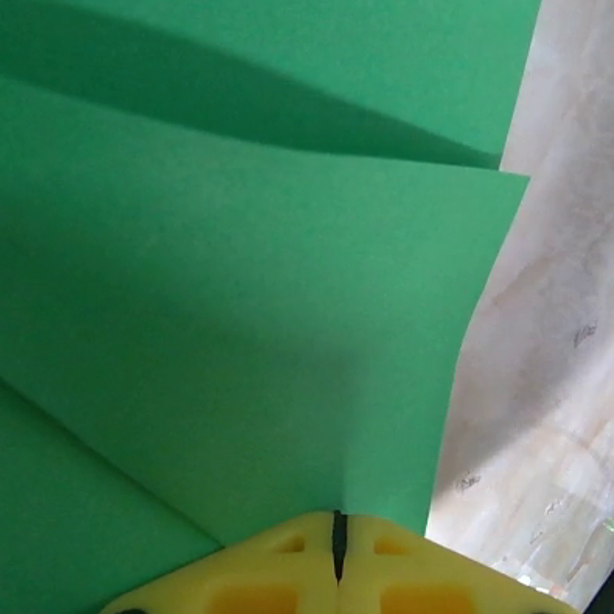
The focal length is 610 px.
**Question:** Are my finger tips less than 3 cm off from the green paper sheet at pixel (x=369, y=50)?
A) Yes B) No
**Answer:** B) No

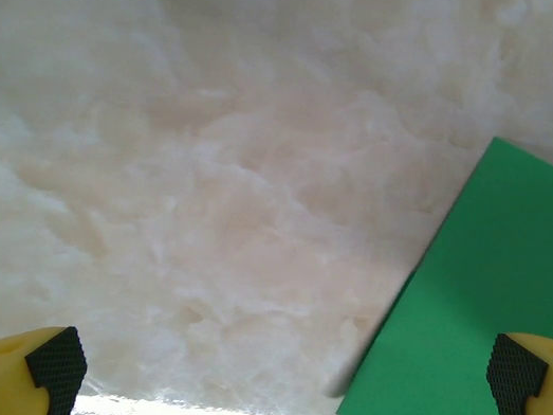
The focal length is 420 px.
**Question:** Are my finger tips less than 10 cm off from the green paper sheet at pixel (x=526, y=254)?
A) No B) Yes
**Answer:** A) No

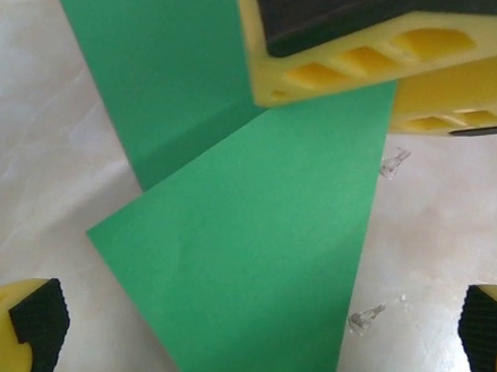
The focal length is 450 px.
**Question:** Are my finger tips less than 5 cm off from the green paper at pixel (x=180, y=88)?
A) No B) Yes
**Answer:** A) No

